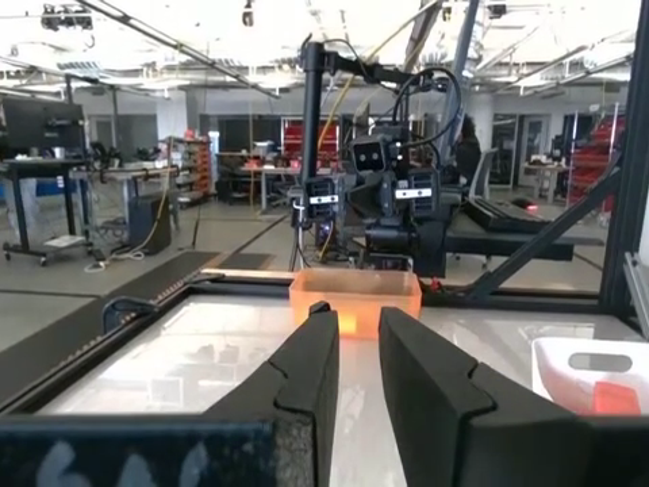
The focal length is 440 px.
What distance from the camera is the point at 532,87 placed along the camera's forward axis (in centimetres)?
411.3

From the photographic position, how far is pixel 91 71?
4384 mm

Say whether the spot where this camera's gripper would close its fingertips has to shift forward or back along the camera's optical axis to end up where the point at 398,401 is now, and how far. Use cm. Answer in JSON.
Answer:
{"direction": "back", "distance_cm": 2.2}

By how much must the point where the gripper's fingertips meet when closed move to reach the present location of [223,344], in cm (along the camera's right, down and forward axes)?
(-12.2, 9.3, 37.9)

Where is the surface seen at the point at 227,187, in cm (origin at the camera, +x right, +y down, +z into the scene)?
(-99.4, -57.5, 449.7)

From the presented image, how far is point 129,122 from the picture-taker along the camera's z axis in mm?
4521

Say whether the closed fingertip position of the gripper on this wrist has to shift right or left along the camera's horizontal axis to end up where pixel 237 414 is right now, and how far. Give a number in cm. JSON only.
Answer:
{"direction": "left", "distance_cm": 2.0}

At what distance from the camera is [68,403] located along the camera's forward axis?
38.6cm

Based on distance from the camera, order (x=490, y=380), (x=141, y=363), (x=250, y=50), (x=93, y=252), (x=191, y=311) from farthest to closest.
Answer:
(x=250, y=50) > (x=93, y=252) > (x=191, y=311) > (x=141, y=363) > (x=490, y=380)

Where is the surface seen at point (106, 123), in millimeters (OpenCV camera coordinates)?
(-2241, -1227, 4455)

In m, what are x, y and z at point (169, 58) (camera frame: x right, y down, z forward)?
(-1.543, -1.837, 4.338)

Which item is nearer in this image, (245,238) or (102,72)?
(245,238)

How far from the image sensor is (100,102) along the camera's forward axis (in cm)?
454.0

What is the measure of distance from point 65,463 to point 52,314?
2679 mm

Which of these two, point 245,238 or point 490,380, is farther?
point 245,238

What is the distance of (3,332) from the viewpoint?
6.935ft

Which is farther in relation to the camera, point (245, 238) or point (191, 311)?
point (245, 238)

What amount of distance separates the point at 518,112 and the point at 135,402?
4.555 m

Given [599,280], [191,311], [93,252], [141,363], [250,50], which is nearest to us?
[141,363]

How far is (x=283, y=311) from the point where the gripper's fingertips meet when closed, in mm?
471

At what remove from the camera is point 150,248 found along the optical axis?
11.092 ft

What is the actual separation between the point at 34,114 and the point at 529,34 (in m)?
4.266

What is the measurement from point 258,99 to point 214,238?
1737mm

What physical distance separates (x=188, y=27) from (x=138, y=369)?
4429 mm

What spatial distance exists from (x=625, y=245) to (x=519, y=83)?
13.298ft

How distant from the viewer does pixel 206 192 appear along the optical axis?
14.685 ft

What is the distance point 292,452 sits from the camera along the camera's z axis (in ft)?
0.134
